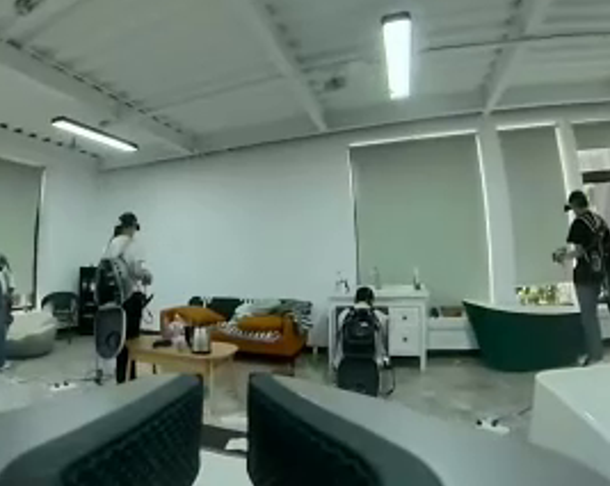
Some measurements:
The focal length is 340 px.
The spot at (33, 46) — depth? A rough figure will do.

6 feet.

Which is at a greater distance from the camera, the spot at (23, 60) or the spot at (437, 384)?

The spot at (437, 384).

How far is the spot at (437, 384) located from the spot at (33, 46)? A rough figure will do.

15 feet.

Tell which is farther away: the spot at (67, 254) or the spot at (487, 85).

The spot at (67, 254).

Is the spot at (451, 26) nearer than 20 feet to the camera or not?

Yes.

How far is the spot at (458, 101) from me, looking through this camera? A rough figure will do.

12 feet.

